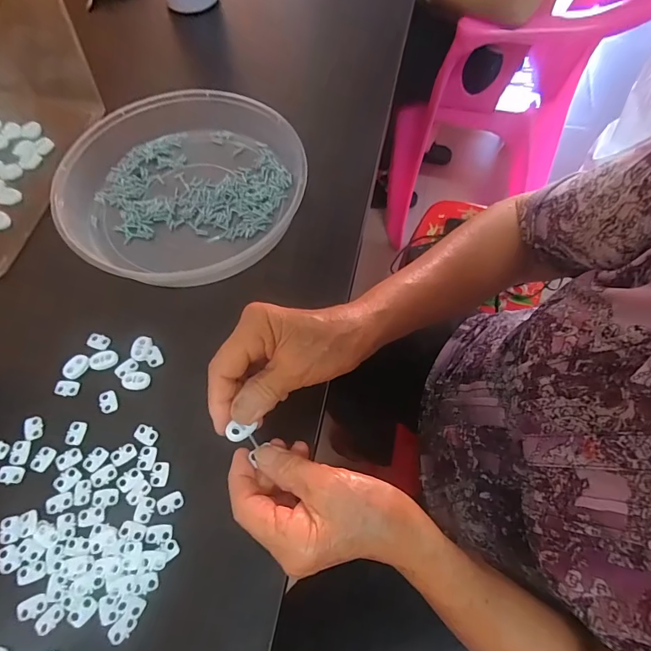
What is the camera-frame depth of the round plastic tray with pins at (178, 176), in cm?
40.4
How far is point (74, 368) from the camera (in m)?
0.338
